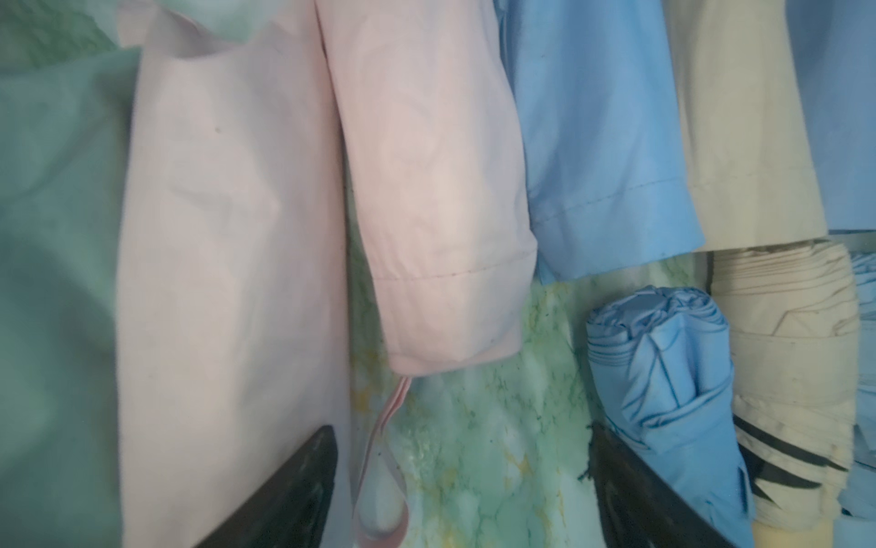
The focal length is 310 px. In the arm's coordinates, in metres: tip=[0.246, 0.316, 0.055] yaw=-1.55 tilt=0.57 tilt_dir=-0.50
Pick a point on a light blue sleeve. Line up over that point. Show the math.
Light blue sleeve: pixel (585, 52)
Where the gripper would land: (425, 395)
Gap right in the picture ≈ 0.053 m
Gap up in the picture ≈ 0.129 m
Picture right, in the arm's axes = (cos(yaw), sin(yaw)) = (cos(-1.55), sin(-1.55)) = (0.021, -1.000)
Picture up, in the arm's axes = (-sin(yaw), cos(yaw)) = (1.000, 0.021)
Move = gap right × picture right + gap up × picture up = 0.053 × (0.021, -1.000) + 0.129 × (1.000, 0.021) = (0.130, -0.050) m
New position = tip + move = (0.246, 0.316) + (0.130, -0.050) = (0.376, 0.266) m
Length of the move = √(0.130² + (-0.050)²) = 0.139 m
Already lined up (within 0.02 m)? 0.139 ≥ 0.02, so no
